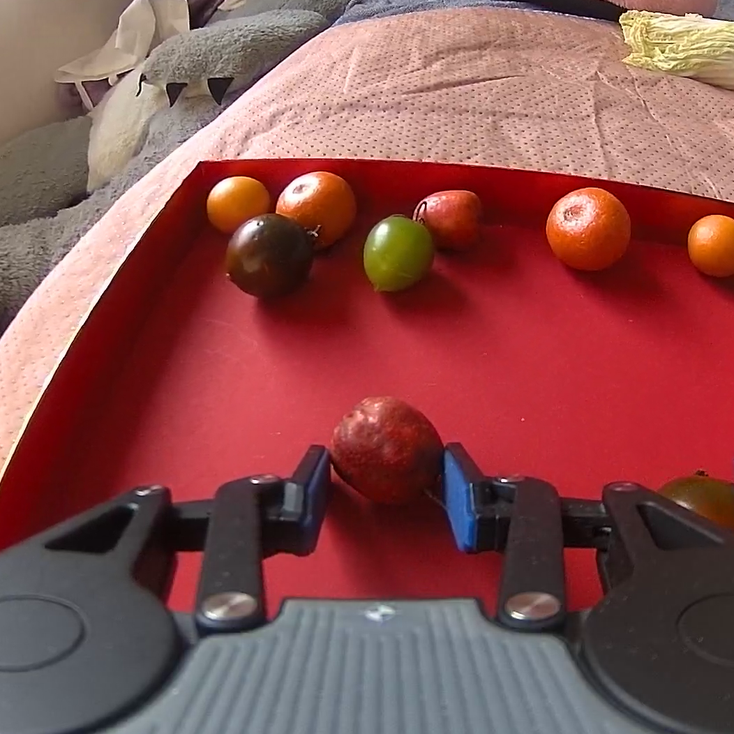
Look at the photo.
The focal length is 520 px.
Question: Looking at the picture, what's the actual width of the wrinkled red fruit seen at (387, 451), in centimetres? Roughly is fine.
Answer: That'd be about 3cm.

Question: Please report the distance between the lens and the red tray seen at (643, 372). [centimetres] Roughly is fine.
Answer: I'd estimate 20cm.

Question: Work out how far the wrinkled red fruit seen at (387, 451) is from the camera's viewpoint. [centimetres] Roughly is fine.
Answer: About 15cm from the camera.

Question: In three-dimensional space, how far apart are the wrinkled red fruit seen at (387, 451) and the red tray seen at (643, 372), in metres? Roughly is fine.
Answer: Straight line: 0.12m.

